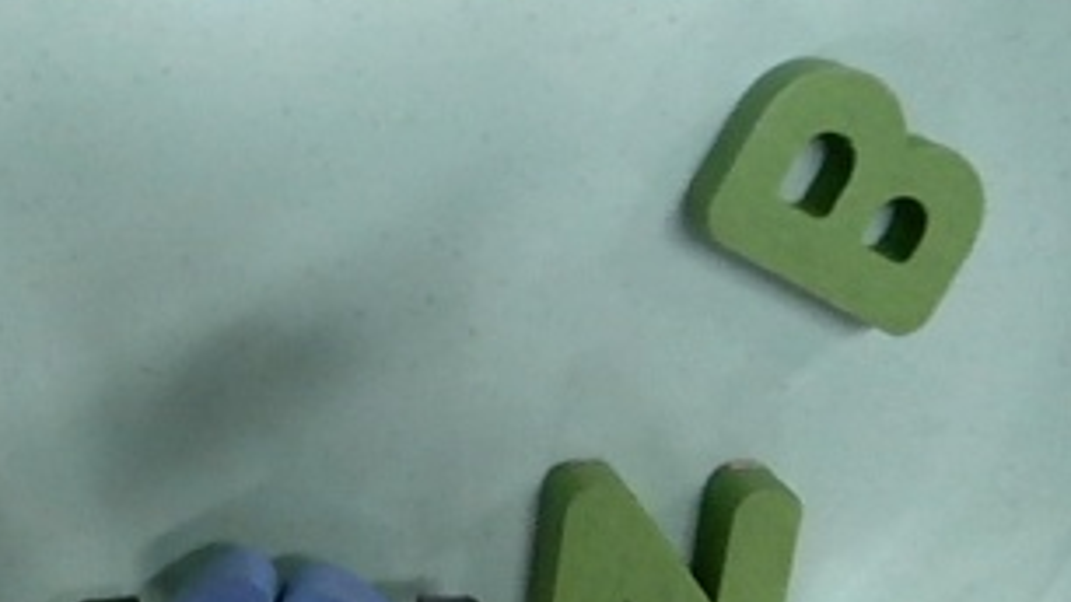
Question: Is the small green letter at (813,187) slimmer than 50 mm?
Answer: Yep.

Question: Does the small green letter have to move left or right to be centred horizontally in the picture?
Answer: Left.

